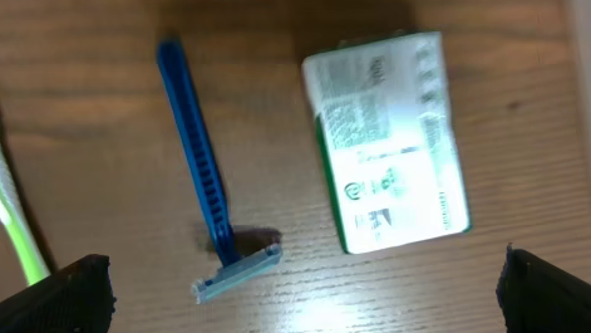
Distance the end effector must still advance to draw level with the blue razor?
2.5in
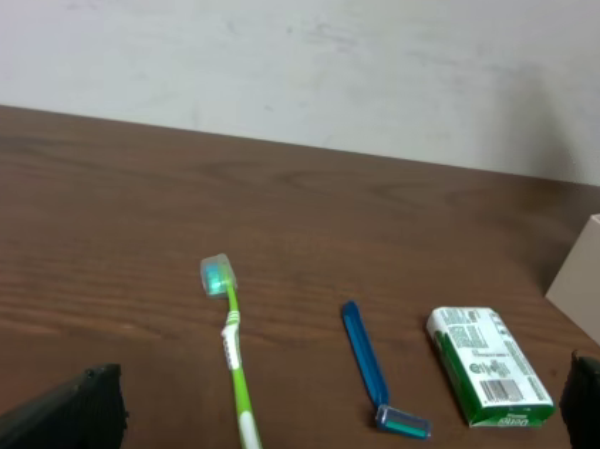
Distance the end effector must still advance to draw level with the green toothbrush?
8.6in
